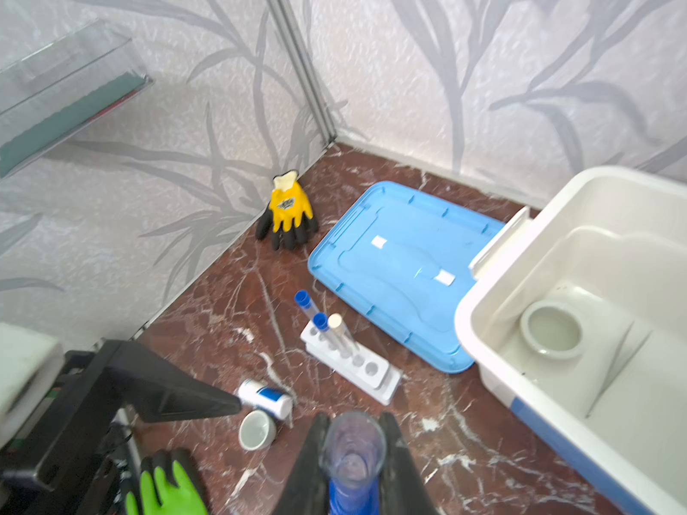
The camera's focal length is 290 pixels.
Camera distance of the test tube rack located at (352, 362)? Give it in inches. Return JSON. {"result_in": 15.5}
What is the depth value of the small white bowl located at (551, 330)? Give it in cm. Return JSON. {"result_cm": 37.6}
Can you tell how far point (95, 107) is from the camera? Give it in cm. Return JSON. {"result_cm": 43.0}
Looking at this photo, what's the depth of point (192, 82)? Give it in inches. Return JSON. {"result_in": 23.1}
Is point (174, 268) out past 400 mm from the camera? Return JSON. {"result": true}
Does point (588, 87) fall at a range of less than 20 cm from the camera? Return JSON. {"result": false}
